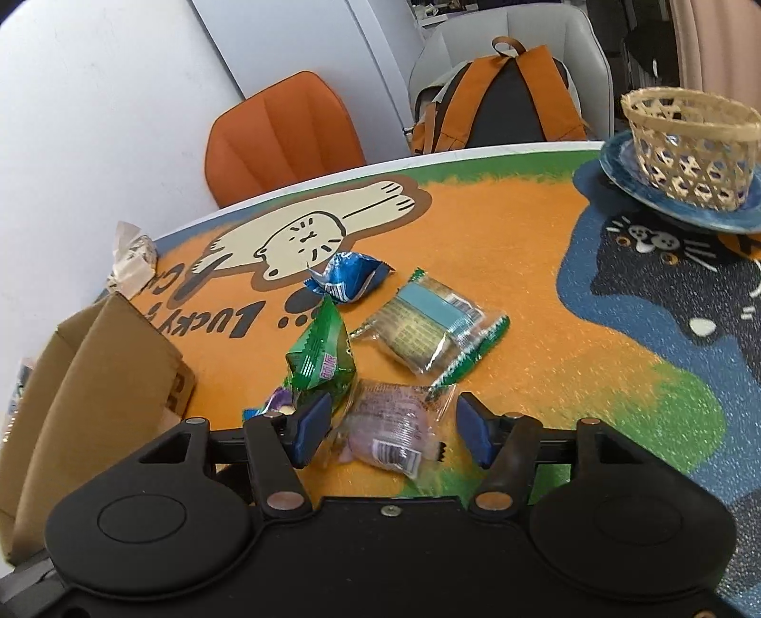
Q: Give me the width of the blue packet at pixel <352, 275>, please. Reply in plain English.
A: The span of the blue packet at pixel <352, 275> from edge to edge is 0.034 m.
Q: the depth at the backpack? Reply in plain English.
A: The backpack appears at a camera distance of 0.533 m.
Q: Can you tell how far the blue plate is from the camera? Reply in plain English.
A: The distance between the lens and the blue plate is 0.205 m.
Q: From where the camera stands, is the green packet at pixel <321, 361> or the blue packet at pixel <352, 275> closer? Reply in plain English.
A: Between the green packet at pixel <321, 361> and the blue packet at pixel <352, 275>, the one closer to the camera is the green packet.
